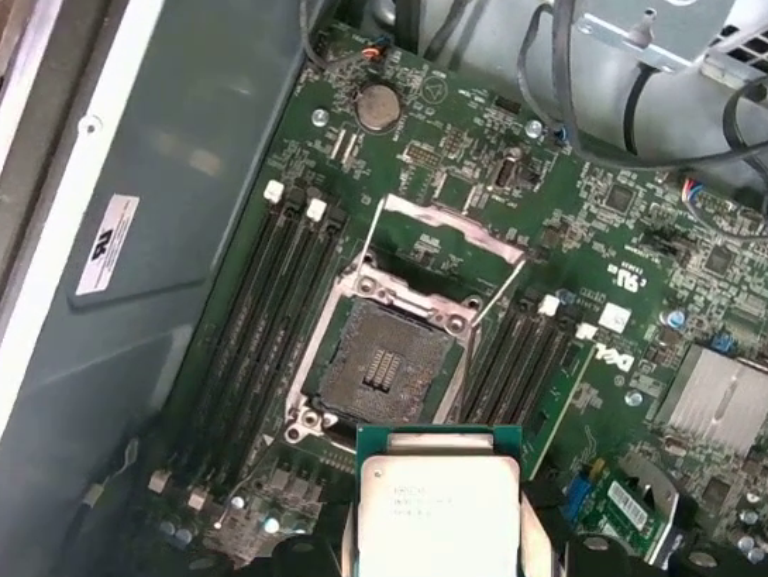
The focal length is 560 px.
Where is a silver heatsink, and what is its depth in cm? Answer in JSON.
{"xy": [720, 401], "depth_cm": 27.0}
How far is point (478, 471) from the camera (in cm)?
14.3
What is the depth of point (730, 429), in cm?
27.2
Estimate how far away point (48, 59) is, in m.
0.116
